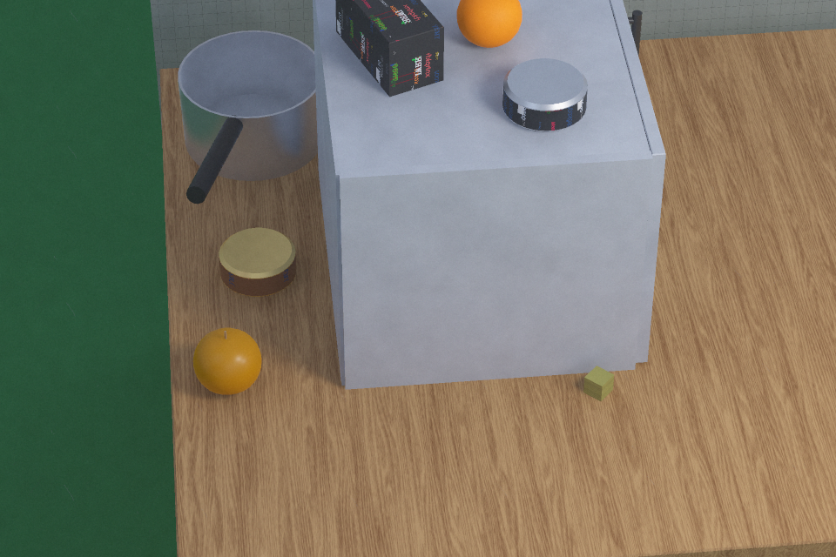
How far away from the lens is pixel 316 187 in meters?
2.816

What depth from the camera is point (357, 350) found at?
252.9cm

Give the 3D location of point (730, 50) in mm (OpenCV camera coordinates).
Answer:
(389, -284, 3015)

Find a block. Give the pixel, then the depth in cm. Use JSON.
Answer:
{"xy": [598, 383], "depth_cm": 254.1}

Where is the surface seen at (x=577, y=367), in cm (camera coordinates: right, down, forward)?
(17.0, 9.5, 257.9)

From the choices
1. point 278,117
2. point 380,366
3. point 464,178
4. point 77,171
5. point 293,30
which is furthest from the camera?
point 77,171

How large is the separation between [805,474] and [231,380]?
60.0 cm

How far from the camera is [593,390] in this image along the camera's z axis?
255.0cm

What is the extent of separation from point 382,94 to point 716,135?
1.877 feet

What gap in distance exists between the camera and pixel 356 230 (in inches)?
95.23

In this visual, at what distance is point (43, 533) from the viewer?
3261 millimetres

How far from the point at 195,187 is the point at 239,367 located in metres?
0.225

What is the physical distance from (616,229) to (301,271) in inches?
16.50

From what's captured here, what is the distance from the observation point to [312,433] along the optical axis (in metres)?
2.517

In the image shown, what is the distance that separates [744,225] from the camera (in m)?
2.766

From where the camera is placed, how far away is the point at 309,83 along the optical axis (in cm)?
289.1

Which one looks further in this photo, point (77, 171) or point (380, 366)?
point (77, 171)
